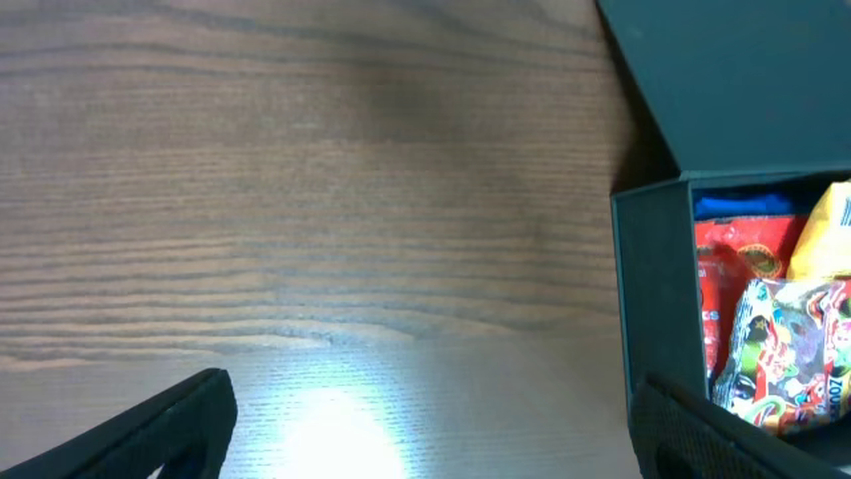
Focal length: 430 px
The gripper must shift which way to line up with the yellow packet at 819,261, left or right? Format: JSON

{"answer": "right"}

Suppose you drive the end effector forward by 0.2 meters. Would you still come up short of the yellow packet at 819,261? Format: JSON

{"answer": false}

